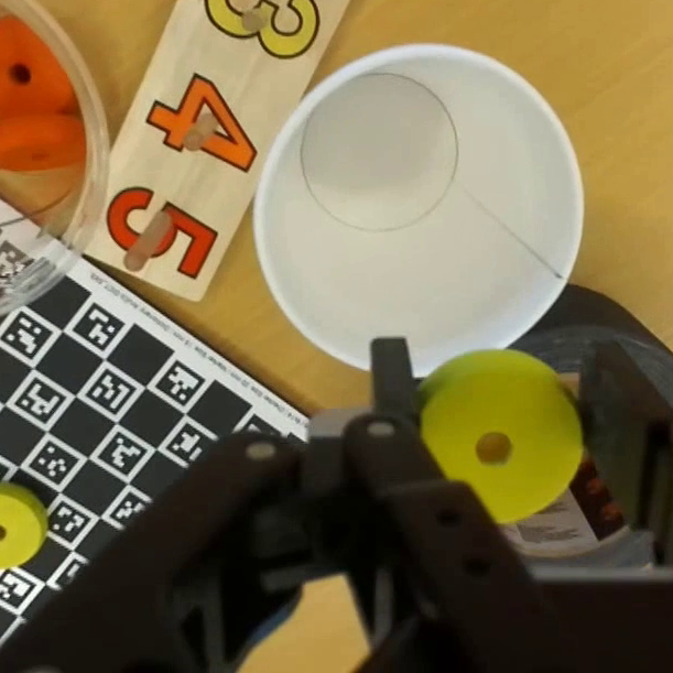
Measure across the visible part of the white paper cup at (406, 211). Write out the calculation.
Physical size ~ 8.6 cm
Edges: (260, 263), (572, 153)
Apparent size = sqrt((572 - 260)**2 + (263 - 153)**2) = 331 px
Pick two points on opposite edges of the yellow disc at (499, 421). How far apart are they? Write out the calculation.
Physical size ~ 3.5 cm
Edges: (457, 357), (551, 501)
Apparent size = sqrt((551 - 457)**2 + (501 - 357)**2) = 172 px
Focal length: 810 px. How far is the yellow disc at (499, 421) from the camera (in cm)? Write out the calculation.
Depth = focal length * physical size / apparent size = 810 * 3.5 / 172 = 16.5 cm
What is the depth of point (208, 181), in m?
0.302
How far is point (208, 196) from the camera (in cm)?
30.4
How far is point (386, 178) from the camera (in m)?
0.310
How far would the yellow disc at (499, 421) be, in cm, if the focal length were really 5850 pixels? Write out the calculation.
Depth = focal length * physical size / apparent size = 5850 * 3.5 / 172 = 119.0 cm
